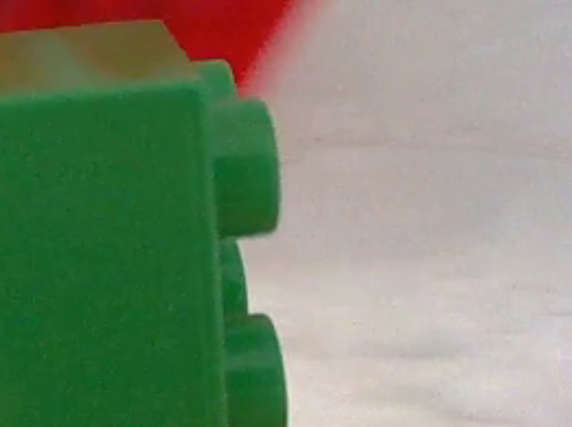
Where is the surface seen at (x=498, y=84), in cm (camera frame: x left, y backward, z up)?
(-3.5, -15.4, 2.2)

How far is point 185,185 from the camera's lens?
2.16 inches

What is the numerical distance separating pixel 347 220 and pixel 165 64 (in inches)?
3.71

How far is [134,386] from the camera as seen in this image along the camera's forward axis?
2.30 inches

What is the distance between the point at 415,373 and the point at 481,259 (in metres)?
0.02

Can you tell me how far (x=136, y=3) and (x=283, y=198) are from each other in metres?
0.05

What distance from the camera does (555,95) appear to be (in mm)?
158

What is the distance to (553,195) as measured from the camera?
0.16 metres

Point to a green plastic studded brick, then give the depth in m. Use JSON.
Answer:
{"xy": [84, 377], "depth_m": 0.057}

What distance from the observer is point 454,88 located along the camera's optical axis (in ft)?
0.50

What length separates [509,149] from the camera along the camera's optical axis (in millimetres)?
158

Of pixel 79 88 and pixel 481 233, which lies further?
pixel 481 233

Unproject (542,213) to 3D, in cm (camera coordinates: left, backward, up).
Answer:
(-4.5, -16.3, 0.0)

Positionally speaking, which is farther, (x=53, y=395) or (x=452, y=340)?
(x=452, y=340)

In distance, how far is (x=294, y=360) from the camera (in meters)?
0.15

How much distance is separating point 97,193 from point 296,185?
9.2 centimetres

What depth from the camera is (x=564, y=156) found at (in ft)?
0.53

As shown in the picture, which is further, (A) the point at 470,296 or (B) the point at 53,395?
(A) the point at 470,296
